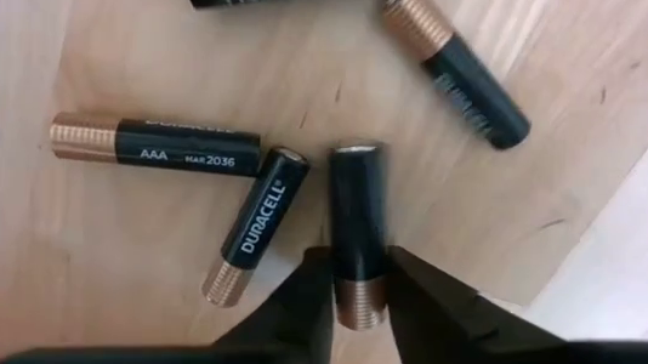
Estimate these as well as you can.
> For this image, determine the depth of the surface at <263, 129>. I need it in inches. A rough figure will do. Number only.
3
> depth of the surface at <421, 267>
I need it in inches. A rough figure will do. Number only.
4
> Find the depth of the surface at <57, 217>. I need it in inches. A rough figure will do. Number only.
3
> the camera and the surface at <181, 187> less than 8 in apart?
Yes.
